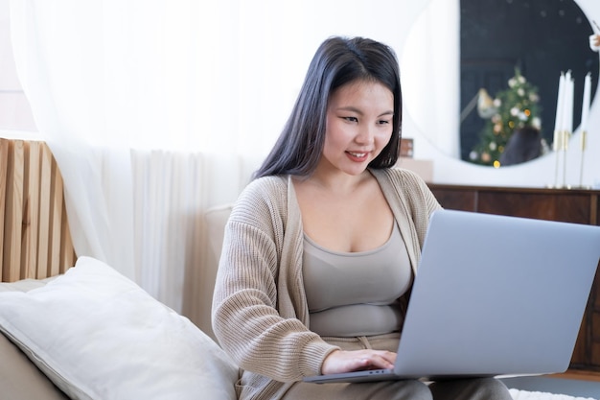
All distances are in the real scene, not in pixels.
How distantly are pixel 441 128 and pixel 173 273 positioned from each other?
1.69 m

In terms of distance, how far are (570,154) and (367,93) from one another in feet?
6.94

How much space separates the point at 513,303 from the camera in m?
1.23

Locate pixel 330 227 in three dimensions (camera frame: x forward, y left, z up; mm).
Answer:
(1706, -64, -59)

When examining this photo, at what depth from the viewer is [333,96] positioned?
5.56 feet

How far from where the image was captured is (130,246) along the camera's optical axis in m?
2.12

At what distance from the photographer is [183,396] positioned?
145 centimetres

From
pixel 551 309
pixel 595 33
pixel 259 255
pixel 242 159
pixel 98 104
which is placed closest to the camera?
pixel 551 309

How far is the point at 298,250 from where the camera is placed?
1604 millimetres

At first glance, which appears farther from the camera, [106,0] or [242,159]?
[242,159]

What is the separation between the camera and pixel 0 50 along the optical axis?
1.76 m

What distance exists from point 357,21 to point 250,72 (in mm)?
1027

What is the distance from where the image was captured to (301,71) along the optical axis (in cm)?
364

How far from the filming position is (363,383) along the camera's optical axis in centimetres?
139

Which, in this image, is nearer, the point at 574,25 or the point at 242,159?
the point at 242,159

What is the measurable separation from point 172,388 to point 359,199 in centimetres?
61

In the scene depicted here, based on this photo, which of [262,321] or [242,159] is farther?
[242,159]

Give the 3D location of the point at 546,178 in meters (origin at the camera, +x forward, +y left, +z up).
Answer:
(3.55, -1.09, 0.09)

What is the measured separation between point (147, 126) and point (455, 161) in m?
1.78

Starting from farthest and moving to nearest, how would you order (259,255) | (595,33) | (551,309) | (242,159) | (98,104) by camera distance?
(595,33), (242,159), (98,104), (259,255), (551,309)

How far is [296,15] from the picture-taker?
3.68m

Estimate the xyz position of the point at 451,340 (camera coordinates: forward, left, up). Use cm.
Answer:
(119, -22, -21)

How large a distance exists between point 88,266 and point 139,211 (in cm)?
50
